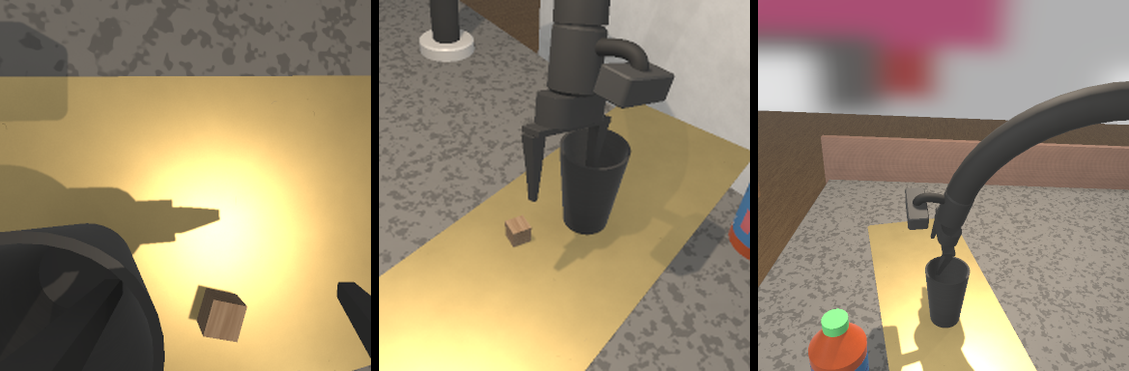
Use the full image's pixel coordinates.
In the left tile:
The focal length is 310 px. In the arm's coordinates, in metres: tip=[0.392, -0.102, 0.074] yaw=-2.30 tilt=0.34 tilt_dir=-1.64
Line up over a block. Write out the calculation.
Block: pixel (221, 315)
Going straight down, the gripper lands at: (191, 241)
Offset right in the picture ~ 0.014 m
Offset up in the picture ~ -0.037 m
Picture right, in the arm's axes = (cos(yaw), sin(yaw)) = (cos(-2.30), sin(-2.30)) = (-0.666, -0.746)
Picture up, in the arm's axes = (-sin(yaw), cos(yaw)) = (0.746, -0.666)
Move = offset right * picture right + offset up * picture up = 0.014 * (-0.666, -0.746) + (-0.037) * (0.746, -0.666) = (-0.037, 0.014) m
Target = tip + move = (0.392, -0.102) + (-0.037, 0.014) = (0.355, -0.088) m
Length of the move = sqrt((-0.037)**2 + 0.014**2) = 0.040 m
Lined up to begin with (within 0.02 m)? 0.040 >= 0.02, so no
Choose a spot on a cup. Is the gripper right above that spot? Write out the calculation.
Cup: pixel (39, 292)
Going straight down, the gripper lands at: (191, 241)
Offset right in the picture ~ -0.078 m
Offset up in the picture ~ -0.021 m
Picture right, in the arm's axes = (cos(yaw), sin(yaw)) = (cos(-2.30), sin(-2.30)) = (-0.666, -0.746)
Picture up, in the arm's axes = (-sin(yaw), cos(yaw)) = (0.746, -0.666)
Move = offset right * picture right + offset up * picture up = -0.078 * (-0.666, -0.746) + (-0.021) * (0.746, -0.666) = (0.036, 0.072) m
Target = tip + move = (0.392, -0.102) + (0.036, 0.072) = (0.428, -0.030) m
Length of the move = sqrt(0.036**2 + 0.072**2) = 0.080 m
Lined up (within 0.02 m)? 0.080 >= 0.02, so no
